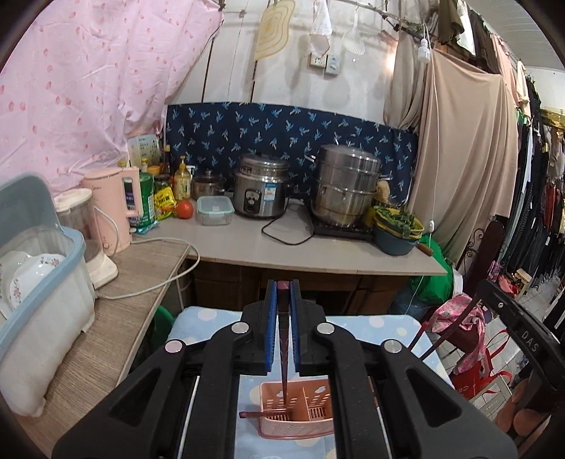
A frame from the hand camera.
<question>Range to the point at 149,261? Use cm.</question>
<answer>Around 53 cm.</answer>
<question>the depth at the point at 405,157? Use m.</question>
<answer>I'd say 1.05 m.</answer>
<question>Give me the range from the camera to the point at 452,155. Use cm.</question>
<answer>Roughly 92 cm.</answer>
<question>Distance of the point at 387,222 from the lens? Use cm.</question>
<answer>Estimated at 80 cm.</answer>
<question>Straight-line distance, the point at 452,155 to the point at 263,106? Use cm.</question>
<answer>Around 110 cm.</answer>
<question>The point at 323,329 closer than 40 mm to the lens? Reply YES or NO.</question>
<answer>NO.</answer>
